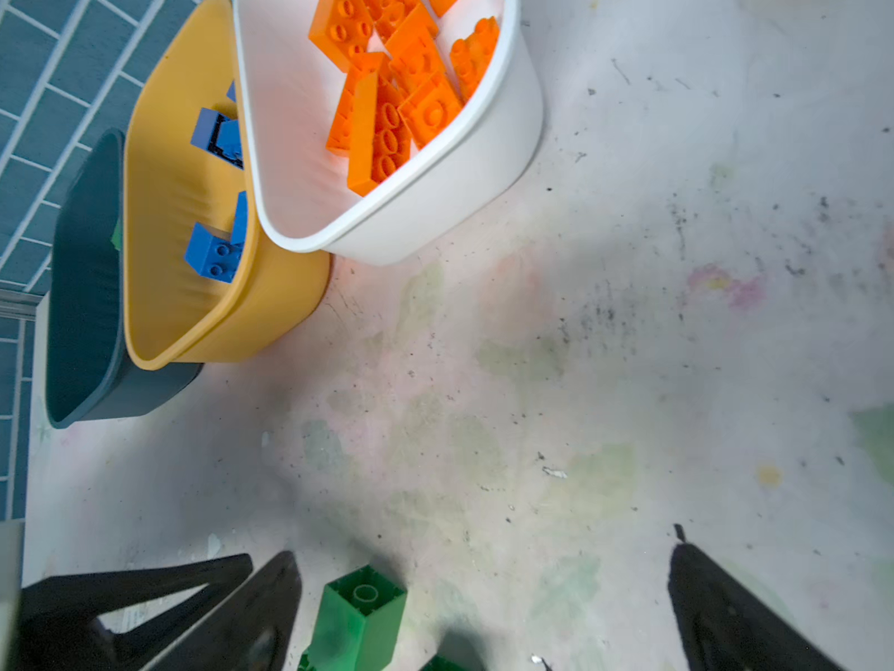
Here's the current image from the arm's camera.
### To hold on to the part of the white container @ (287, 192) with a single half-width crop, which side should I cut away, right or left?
right

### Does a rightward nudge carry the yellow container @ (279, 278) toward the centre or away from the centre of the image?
toward the centre

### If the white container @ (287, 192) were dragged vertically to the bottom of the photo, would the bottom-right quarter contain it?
no

